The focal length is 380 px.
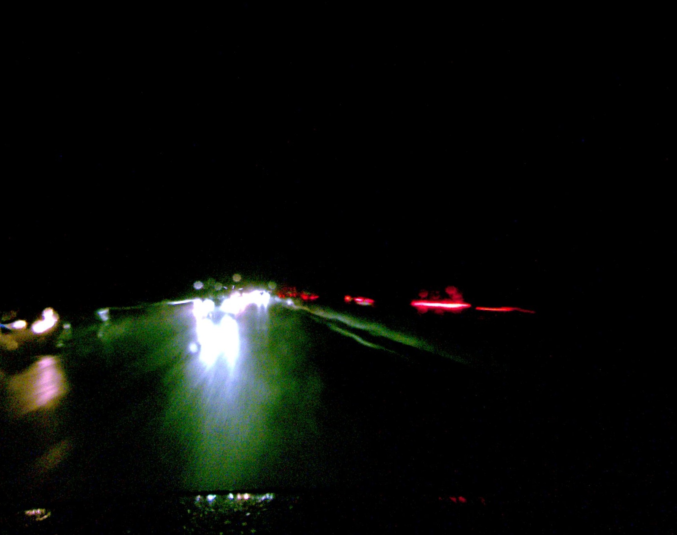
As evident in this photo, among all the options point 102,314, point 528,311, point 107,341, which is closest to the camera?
point 107,341

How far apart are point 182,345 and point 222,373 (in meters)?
5.27

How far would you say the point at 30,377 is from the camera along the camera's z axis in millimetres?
7102

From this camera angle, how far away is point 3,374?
24.1 ft

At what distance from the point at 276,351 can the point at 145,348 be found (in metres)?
4.56

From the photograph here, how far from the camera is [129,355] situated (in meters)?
9.91

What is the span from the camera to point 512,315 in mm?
20221

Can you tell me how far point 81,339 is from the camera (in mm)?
12172

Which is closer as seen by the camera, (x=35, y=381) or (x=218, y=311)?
(x=35, y=381)

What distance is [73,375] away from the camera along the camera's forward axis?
7388 mm

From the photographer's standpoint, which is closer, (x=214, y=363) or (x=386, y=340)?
(x=214, y=363)

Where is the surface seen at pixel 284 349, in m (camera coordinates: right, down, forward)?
(-1.52, 2.35, 10.93)

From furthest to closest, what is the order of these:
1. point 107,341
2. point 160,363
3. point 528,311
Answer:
point 528,311 > point 107,341 > point 160,363

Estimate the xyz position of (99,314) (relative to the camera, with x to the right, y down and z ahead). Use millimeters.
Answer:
(-9319, 1817, 13591)

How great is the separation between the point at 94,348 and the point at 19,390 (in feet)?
18.5

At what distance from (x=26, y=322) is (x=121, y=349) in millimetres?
2923

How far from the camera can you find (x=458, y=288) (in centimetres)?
7666

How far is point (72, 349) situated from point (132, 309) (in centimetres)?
3303

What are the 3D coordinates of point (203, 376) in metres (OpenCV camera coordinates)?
(-2.71, 2.22, 7.34)

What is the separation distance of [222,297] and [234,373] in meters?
22.6

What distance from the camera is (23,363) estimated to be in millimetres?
8658

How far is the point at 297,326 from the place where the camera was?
18.2 meters

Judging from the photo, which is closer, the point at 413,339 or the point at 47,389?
the point at 47,389
